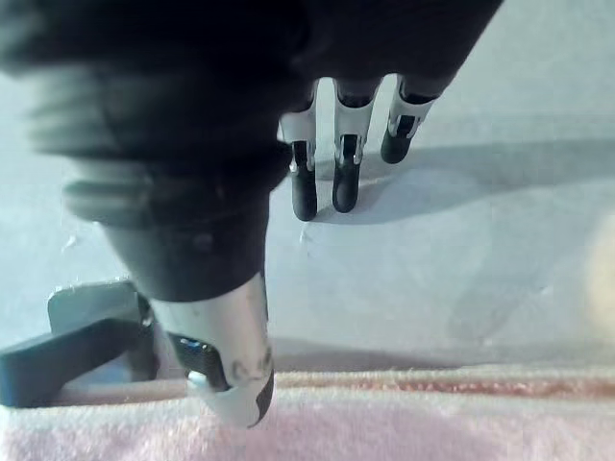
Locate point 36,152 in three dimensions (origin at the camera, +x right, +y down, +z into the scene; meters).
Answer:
(-0.172, -0.058, 0.187)

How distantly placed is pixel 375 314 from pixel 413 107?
0.10 m

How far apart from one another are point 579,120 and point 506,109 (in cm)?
3.9

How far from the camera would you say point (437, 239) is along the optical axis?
152mm

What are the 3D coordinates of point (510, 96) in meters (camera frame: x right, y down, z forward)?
(0.116, -0.079, 0.157)

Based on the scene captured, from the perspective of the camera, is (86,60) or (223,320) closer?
(86,60)

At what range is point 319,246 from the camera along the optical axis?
15.8cm

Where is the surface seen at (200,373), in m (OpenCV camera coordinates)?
(-0.027, 0.035, 0.077)

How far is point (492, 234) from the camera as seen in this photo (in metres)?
0.15

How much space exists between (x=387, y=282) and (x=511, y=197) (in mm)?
79

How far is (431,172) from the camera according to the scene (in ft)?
0.51

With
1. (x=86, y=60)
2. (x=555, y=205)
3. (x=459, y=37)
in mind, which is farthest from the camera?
(x=555, y=205)

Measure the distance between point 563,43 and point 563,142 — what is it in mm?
60

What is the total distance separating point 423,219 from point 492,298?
0.05 m

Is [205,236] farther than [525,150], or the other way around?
[525,150]

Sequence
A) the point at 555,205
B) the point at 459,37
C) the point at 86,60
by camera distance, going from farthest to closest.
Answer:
the point at 555,205, the point at 459,37, the point at 86,60

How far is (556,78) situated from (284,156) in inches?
7.28

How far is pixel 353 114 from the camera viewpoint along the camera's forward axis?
0.418ft

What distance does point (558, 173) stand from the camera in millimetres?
150

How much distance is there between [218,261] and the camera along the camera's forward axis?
6.5cm

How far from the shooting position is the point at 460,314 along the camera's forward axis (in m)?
0.14

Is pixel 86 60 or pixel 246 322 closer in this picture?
pixel 86 60

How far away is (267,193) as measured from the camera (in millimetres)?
66
